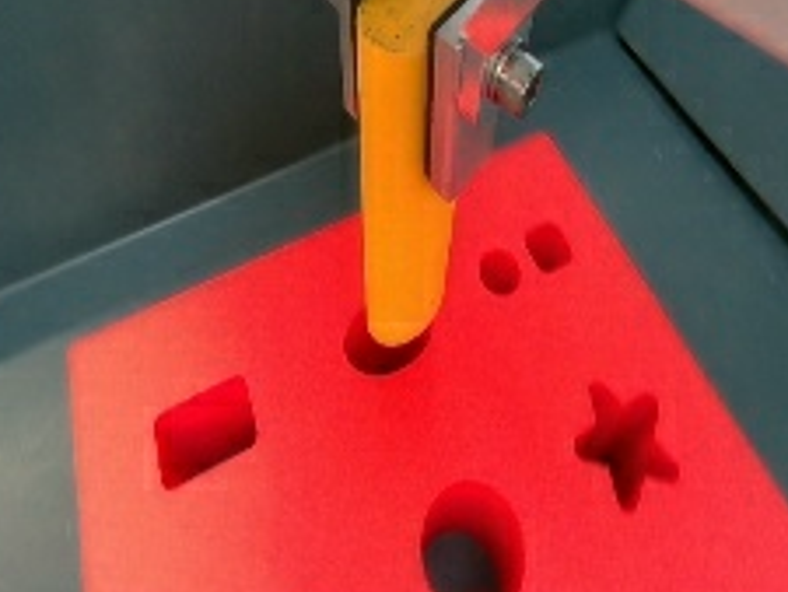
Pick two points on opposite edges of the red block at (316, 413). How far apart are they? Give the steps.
Physical span ≈ 24.5 cm
Opposite edges: (75, 413), (726, 413)
Span in pixels = 726 − 75 = 651 px
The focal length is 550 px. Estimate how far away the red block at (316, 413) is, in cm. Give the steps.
Distance from the camera = focal length × physical span ÷ span in pixels = 550 × 24.5 ÷ 651 = 20.7 cm
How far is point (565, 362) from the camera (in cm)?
21.5
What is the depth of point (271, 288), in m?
0.230
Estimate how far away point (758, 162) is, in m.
0.312
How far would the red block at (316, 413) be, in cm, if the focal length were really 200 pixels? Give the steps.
Distance from the camera = focal length × physical span ÷ span in pixels = 200 × 24.5 ÷ 651 = 7.5 cm
